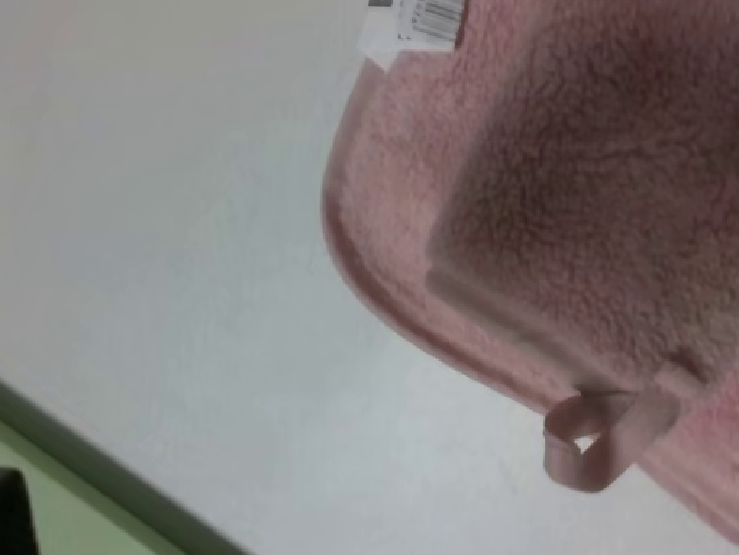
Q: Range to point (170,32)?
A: 254 millimeters
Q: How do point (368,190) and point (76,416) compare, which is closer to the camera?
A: Point (368,190)
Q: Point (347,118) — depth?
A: 228 millimeters
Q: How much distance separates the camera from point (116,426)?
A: 292 millimeters
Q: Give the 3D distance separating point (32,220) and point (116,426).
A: 75 millimeters
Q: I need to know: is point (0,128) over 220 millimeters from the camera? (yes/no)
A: Yes
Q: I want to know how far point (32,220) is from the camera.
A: 296 millimeters
